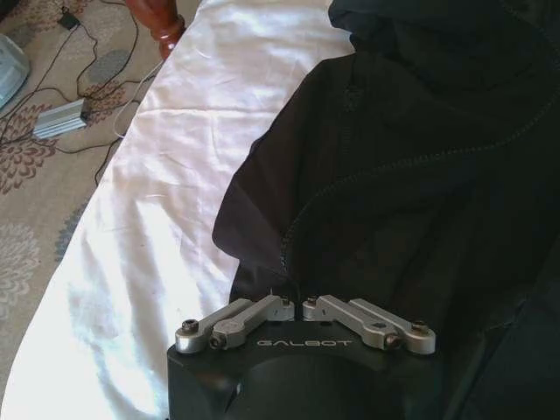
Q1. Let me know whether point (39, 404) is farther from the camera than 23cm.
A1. Yes

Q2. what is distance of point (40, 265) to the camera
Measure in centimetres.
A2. It's 123.2cm away.

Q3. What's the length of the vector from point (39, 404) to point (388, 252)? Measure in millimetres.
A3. ~338mm

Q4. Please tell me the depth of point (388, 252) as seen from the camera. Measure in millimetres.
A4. Maybe 265mm.

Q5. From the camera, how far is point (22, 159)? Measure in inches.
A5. About 61.7in from the camera.

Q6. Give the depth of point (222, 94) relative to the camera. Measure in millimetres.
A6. About 425mm.

